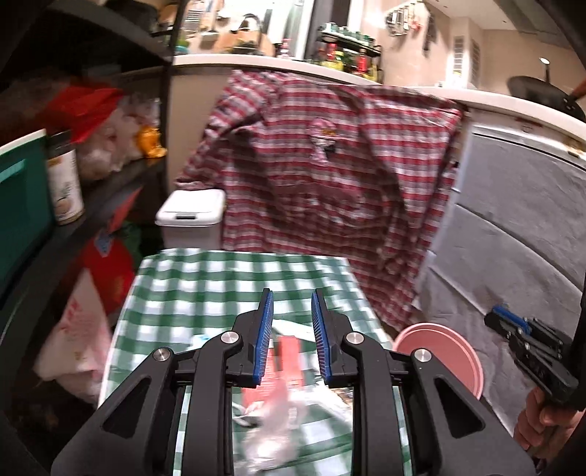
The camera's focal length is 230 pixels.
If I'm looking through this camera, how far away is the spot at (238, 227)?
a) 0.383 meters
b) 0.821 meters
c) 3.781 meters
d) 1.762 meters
b)
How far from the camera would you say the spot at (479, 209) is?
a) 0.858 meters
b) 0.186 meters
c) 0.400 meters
c)
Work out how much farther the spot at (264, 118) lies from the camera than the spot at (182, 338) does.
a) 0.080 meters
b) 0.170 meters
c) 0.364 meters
c)
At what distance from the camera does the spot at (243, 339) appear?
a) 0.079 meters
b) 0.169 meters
a)
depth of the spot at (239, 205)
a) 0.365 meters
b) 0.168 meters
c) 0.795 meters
c)
